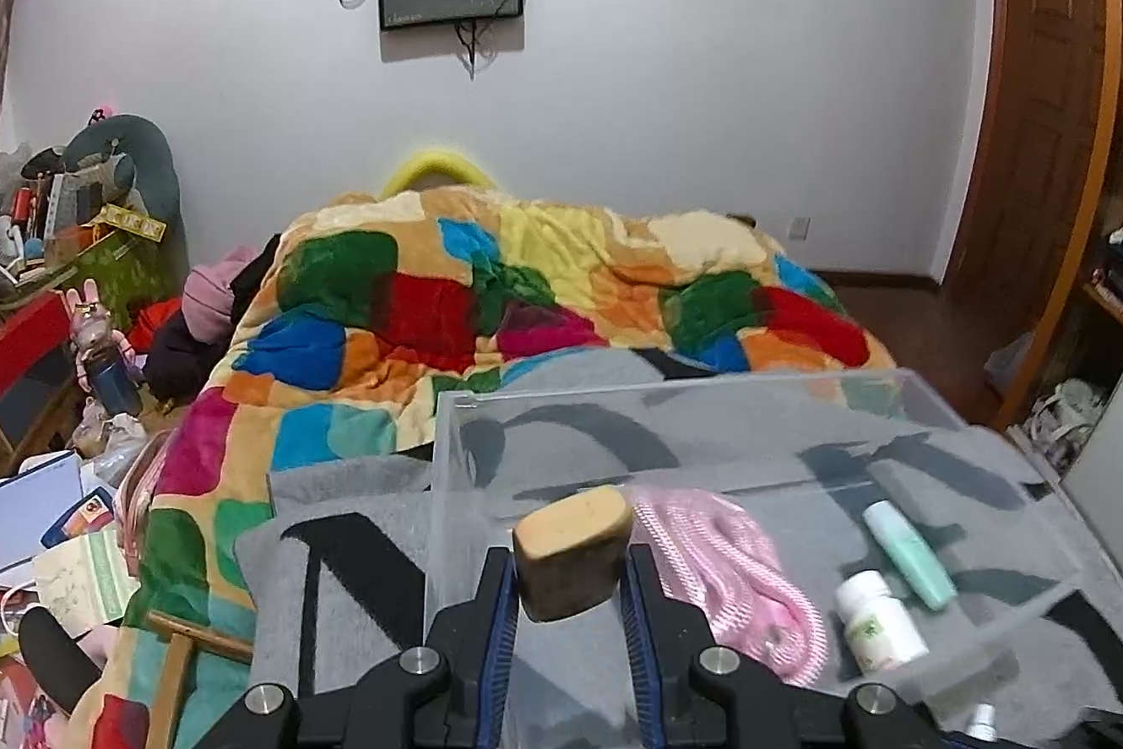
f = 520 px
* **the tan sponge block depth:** 4.1in
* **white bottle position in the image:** [881, 619]
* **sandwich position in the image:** No sandwich in this image
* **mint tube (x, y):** [910, 554]
